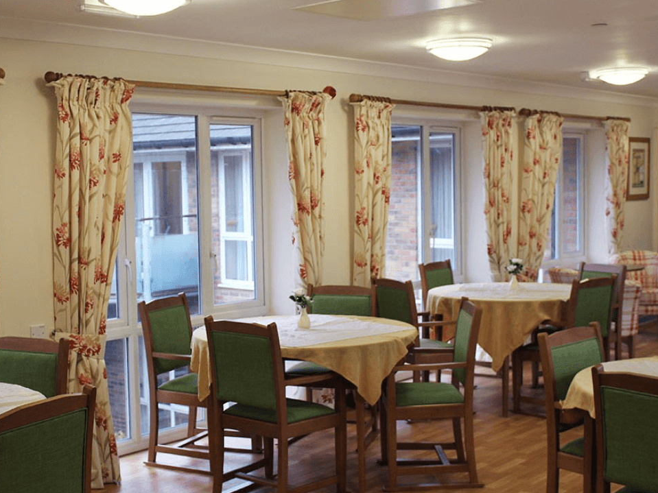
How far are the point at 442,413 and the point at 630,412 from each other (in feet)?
5.37

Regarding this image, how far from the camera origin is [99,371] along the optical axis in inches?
194

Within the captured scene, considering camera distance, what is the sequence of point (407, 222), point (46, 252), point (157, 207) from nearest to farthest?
point (46, 252) → point (157, 207) → point (407, 222)

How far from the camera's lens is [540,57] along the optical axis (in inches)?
264

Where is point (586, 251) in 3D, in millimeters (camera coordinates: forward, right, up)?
(10135, 2940, -55)

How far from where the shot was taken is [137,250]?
5652 millimetres

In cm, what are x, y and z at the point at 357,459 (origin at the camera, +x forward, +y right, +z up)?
(532, 17, -129)

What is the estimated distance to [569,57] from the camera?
22.1 feet

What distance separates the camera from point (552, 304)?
639 centimetres

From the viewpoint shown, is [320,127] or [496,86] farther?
[496,86]

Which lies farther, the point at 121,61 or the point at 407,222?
the point at 407,222

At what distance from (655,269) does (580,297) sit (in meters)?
4.24

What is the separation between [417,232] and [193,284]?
99.8 inches

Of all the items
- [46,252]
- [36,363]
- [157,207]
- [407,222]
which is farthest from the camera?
[407,222]

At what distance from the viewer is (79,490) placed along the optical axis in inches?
117

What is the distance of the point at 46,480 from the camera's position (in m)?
2.82

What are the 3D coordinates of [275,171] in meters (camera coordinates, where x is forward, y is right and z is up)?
(6.35, -0.39, 0.54)

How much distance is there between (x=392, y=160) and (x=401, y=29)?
2280 mm

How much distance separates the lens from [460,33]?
17.9 ft

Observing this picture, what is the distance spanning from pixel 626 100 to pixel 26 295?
7.63m

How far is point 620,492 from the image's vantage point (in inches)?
135

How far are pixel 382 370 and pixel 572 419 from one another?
46.9 inches

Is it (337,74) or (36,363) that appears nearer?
(36,363)
